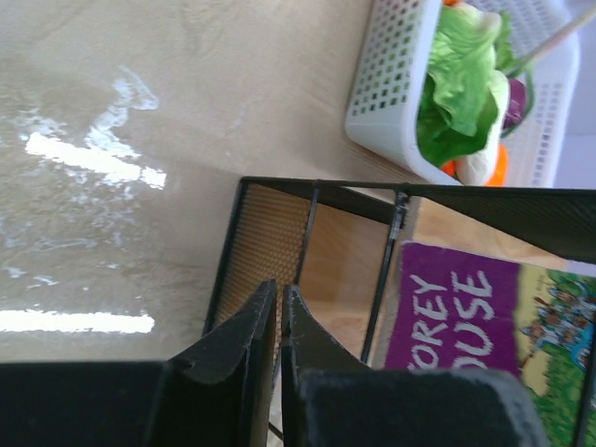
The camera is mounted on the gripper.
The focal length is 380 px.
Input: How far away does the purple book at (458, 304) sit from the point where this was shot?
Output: 16.9 centimeters.
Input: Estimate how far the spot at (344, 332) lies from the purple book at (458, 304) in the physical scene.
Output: 25.2 centimeters.
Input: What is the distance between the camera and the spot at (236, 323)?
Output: 9.8 centimeters.
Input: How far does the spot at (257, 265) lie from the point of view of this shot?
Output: 27.6 centimeters.
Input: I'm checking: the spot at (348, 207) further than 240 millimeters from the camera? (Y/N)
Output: Y.
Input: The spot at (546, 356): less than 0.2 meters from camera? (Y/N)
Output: Y.
